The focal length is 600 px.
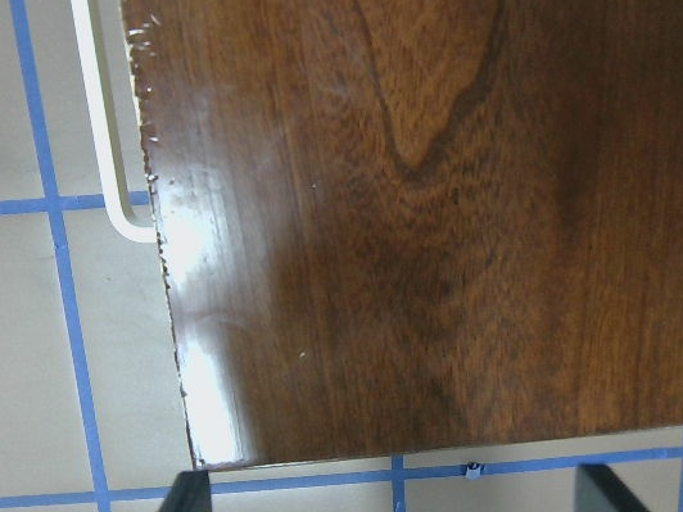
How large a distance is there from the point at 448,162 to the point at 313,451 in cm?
13.0

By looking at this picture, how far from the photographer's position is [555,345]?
241mm

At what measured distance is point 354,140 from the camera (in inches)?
8.76

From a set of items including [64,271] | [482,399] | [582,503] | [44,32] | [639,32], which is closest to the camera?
[582,503]

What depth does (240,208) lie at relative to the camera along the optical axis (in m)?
0.23

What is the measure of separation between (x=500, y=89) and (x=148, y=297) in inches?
12.60

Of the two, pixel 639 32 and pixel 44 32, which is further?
pixel 44 32

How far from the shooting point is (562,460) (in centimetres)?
48.3

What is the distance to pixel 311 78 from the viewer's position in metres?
0.22

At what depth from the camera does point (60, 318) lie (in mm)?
451

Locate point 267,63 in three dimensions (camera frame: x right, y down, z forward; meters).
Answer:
(-0.027, -0.069, 0.216)

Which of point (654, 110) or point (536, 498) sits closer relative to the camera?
point (654, 110)

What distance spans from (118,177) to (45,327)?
0.702ft

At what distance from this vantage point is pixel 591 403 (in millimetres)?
246

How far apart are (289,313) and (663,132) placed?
158 millimetres

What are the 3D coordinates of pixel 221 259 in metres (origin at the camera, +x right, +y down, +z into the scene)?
(-0.046, 0.002, 0.230)

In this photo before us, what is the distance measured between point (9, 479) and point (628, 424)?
1.514ft

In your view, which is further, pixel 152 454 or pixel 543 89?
pixel 152 454

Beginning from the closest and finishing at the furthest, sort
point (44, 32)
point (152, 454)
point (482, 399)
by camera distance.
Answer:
point (482, 399) → point (44, 32) → point (152, 454)

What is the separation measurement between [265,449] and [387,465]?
26.0 centimetres

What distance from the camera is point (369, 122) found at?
22.1 cm

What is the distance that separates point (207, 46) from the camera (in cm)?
21.4

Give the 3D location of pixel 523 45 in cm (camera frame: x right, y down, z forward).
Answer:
(6.6, -7.6, 21.7)
